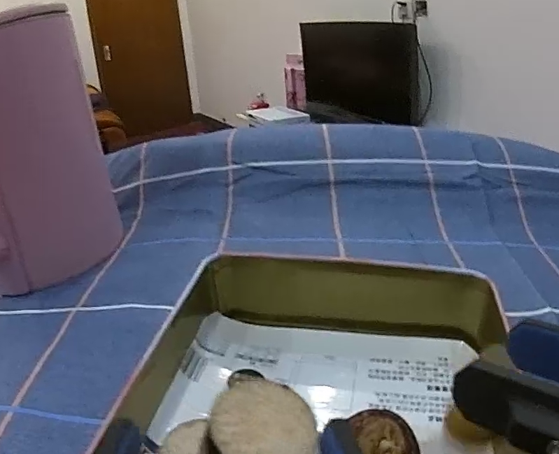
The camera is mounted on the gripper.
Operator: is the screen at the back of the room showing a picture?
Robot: No, it's dark.
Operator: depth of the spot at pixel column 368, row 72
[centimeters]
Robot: 169.4 centimetres
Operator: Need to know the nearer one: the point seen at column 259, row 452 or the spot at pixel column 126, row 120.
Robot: The point seen at column 259, row 452
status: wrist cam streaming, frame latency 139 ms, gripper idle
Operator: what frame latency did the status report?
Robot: The reported frame latency is 139 ms.
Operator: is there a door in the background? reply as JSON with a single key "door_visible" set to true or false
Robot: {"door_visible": true}
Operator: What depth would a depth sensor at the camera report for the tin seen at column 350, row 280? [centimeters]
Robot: 21.8 centimetres
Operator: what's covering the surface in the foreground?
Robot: It's covered with a blue cloth that has a pattern of white and pinkish lines.
